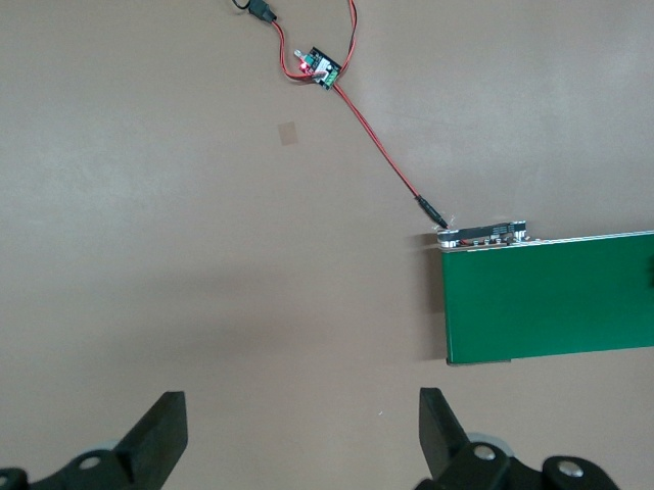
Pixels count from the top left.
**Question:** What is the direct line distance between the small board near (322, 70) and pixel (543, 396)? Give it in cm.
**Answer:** 57

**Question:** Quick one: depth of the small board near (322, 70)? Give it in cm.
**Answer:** 53

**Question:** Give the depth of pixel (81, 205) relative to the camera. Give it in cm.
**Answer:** 58

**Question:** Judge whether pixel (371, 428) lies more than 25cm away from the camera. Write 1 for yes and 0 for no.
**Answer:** 1

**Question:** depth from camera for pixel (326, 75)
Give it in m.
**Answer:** 0.53

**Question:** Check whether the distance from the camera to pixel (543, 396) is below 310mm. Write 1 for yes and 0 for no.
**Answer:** 0

